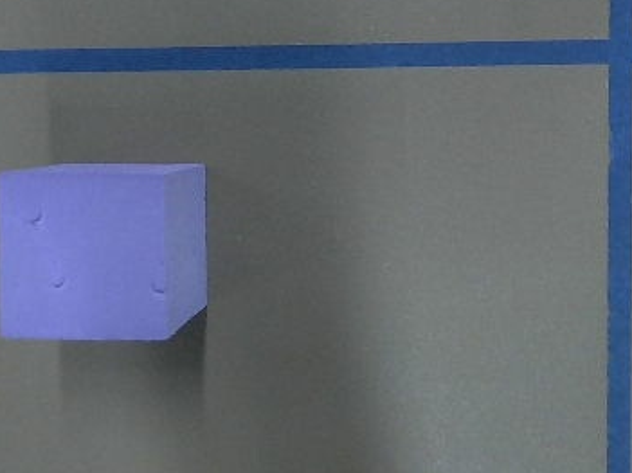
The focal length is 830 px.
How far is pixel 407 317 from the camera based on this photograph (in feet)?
1.156

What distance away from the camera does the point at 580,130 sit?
33.3 centimetres

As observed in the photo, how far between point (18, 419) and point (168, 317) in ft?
0.387

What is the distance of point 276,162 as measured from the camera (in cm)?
34.9

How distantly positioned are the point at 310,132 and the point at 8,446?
0.626 ft

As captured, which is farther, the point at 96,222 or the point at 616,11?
the point at 616,11

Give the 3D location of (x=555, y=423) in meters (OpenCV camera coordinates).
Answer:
(0.100, 0.078, 0.351)

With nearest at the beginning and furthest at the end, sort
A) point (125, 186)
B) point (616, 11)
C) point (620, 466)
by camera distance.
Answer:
point (125, 186) → point (616, 11) → point (620, 466)

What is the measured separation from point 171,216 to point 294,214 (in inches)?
2.44

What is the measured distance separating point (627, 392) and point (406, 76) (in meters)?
0.161

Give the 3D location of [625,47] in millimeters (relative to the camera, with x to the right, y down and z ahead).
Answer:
(126, -77, 326)

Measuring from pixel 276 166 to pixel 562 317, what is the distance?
0.135 metres

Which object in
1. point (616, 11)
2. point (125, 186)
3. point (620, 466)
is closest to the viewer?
point (125, 186)

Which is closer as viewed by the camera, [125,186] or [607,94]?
[125,186]

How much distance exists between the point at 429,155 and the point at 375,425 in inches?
4.60

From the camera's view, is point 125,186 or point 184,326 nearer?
point 125,186

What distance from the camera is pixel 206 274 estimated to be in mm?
356

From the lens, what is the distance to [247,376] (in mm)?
364

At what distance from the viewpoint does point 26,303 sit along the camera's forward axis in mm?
307

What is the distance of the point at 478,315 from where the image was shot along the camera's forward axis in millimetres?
349

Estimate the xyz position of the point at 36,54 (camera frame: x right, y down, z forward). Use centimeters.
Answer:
(-11.8, -7.7, 35.4)

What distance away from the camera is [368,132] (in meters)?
0.343

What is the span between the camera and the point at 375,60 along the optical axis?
1.111 ft
